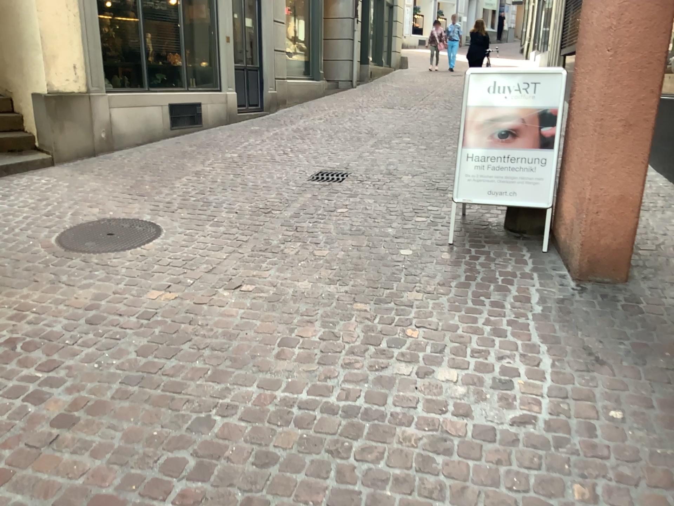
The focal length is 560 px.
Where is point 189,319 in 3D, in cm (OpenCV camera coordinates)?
(-75, 35, 294)

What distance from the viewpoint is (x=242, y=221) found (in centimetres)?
440

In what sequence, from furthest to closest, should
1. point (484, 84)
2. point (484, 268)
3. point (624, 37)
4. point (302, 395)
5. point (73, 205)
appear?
point (73, 205)
point (484, 84)
point (484, 268)
point (624, 37)
point (302, 395)

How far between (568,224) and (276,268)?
1761 millimetres

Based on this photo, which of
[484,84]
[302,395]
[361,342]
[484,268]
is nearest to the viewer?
[302,395]

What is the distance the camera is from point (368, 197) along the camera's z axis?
4.89 m

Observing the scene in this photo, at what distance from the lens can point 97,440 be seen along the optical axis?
6.77ft

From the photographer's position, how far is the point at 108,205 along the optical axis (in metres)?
4.78

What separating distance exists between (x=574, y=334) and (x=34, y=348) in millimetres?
2578

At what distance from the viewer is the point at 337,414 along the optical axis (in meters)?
2.18

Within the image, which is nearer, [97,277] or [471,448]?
[471,448]

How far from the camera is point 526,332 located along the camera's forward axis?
2.69 m

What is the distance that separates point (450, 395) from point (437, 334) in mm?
481

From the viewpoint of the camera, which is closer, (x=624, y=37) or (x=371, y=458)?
(x=371, y=458)

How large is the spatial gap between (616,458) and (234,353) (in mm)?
1612

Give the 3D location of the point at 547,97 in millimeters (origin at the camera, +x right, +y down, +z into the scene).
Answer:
(1374, -989, 3547)

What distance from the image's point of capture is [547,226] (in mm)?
3684

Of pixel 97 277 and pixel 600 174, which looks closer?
pixel 600 174

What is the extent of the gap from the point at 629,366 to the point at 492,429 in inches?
31.1

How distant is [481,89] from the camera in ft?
12.1

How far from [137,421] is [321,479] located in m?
0.79

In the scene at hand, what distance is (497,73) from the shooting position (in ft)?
12.1

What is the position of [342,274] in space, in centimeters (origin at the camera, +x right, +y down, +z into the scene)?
(7, 13, 343)
